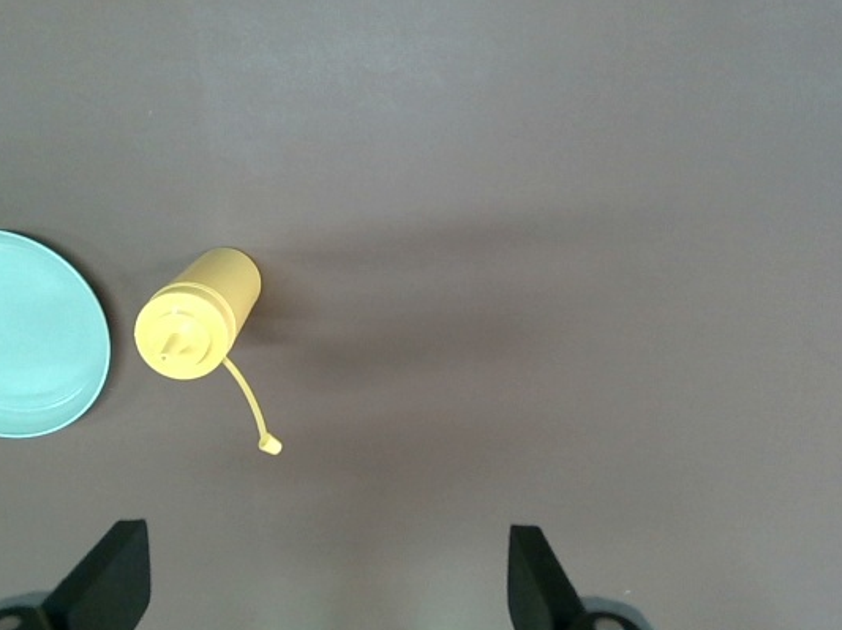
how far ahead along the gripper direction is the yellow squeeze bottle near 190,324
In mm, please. Approx. 241 mm.
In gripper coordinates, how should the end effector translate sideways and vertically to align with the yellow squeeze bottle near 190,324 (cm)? It's 10.8 cm left and 2.6 cm up.
